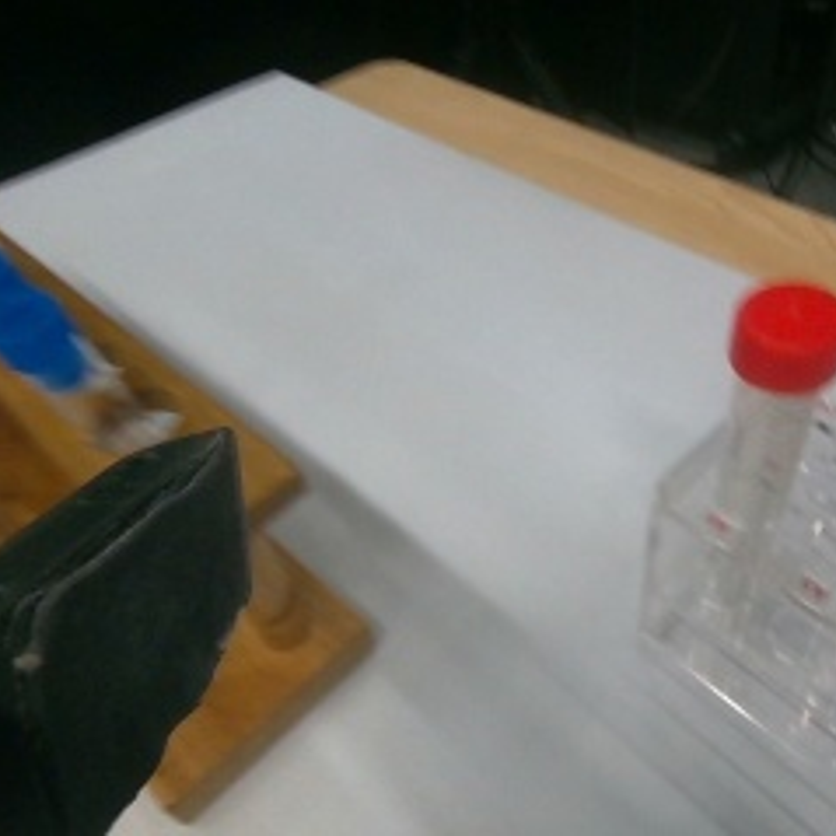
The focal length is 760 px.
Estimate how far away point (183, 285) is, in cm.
37.1
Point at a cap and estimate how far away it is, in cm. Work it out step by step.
Pixel: (792, 320)
Edges: (790, 285), (790, 390)
Size in the image = 390 - 285 = 105 px
True size: about 2.0 cm
Depth = focal length * true size / size in the image = 760 * 2.0 / 105 = 14.5 cm
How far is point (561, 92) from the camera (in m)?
1.516
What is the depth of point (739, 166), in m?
1.618
